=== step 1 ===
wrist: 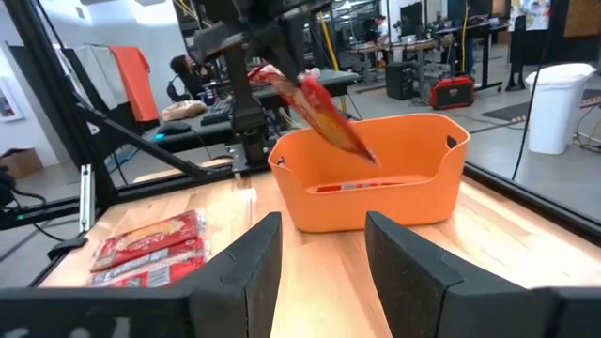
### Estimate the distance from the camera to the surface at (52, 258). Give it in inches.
Seen from the camera, the surface at (52, 258) lies at a depth of 21.1 inches.

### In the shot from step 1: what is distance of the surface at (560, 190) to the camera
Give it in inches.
In camera coordinates, the surface at (560, 190) has a depth of 73.0 inches.

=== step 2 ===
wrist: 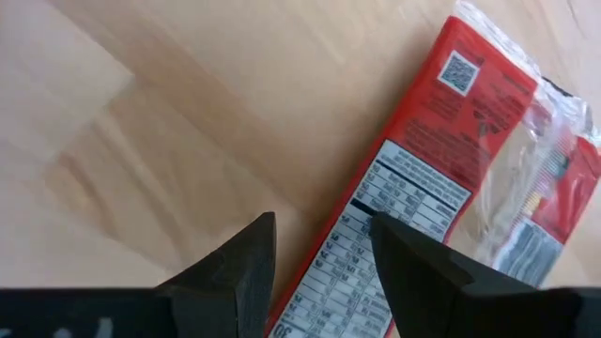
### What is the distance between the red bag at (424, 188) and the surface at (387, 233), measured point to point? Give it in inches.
Taking depth into account, the red bag at (424, 188) and the surface at (387, 233) are 1.1 inches apart.

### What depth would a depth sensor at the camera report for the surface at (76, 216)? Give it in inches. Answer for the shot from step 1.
The camera's distance to the surface at (76, 216) comes out to 28.0 inches.

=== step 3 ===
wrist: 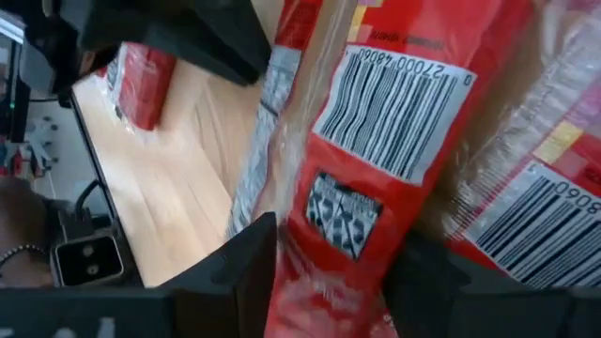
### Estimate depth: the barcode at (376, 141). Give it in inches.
The z-distance from the camera to the barcode at (376, 141) is 3.2 inches.

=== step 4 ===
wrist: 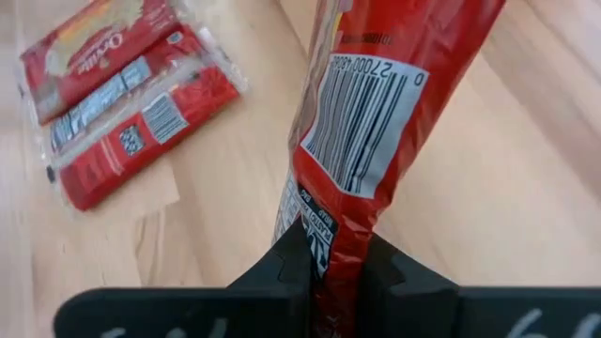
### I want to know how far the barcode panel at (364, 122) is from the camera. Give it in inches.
The camera's distance to the barcode panel at (364, 122) comes out to 2.5 inches.

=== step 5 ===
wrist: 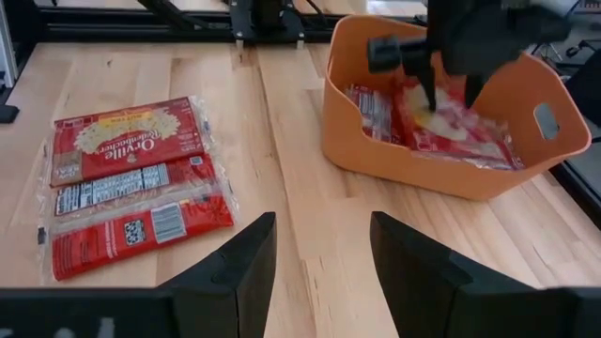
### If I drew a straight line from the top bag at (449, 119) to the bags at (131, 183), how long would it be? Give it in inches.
In the real scene, the top bag at (449, 119) and the bags at (131, 183) are separated by 14.5 inches, point to point.

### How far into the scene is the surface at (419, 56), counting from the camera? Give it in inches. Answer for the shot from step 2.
The surface at (419, 56) lies at roughly 4.7 inches from the camera.

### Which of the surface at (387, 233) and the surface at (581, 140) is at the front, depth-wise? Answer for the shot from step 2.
Between the surface at (387, 233) and the surface at (581, 140), the one closer to the camera is the surface at (387, 233).

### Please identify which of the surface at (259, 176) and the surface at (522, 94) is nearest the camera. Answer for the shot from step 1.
Looking at the surface at (259, 176) and the surface at (522, 94), what sits nearer the lens is the surface at (259, 176).

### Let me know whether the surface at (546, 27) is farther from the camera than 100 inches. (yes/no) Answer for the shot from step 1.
Yes.

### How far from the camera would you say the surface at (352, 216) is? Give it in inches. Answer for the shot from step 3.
Looking through the camera, the surface at (352, 216) is about 3.4 inches away.

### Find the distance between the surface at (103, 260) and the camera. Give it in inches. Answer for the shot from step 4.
The depth at the surface at (103, 260) is 9.2 inches.

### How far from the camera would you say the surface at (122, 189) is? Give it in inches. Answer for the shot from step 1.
Seen from the camera, the surface at (122, 189) lies at a depth of 29.5 inches.

